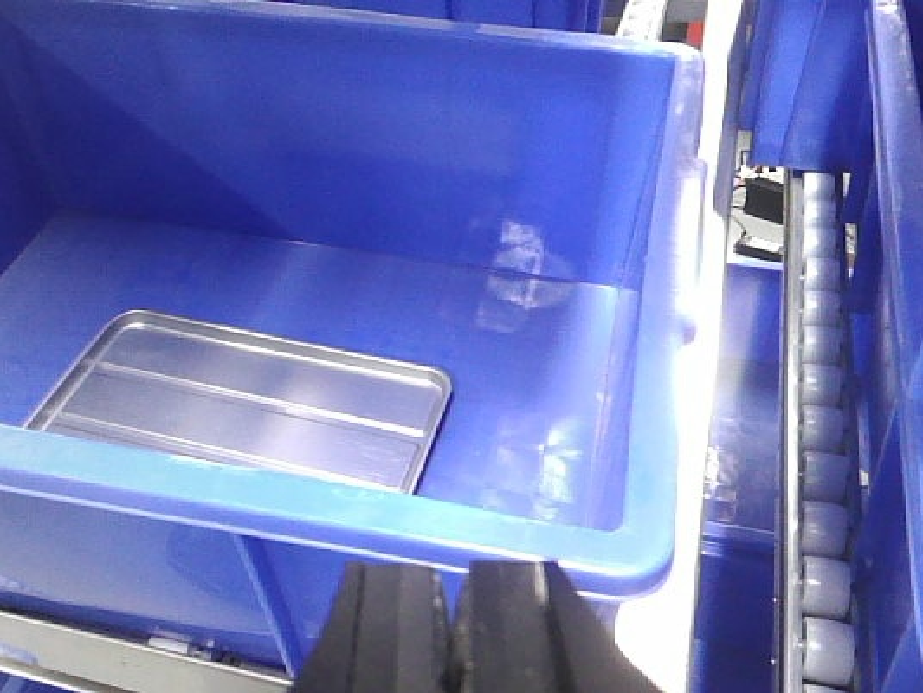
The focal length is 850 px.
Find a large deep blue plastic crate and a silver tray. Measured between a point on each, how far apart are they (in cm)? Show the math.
Large deep blue plastic crate: at (466, 200), depth ≈ 56.8 cm
Silver tray: at (174, 385), depth ≈ 53.4 cm
Difference in the image plane ≈ 22.1 cm
Depth difference = 56.8 − 53.4 = 3.4 cm
Straight-line distance = √(difference in the image plane² + depth difference²) = √(22.1² + 3.4²) = 22.4 cm
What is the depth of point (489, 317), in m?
0.569
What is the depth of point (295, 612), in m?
0.360
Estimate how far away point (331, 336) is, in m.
0.560
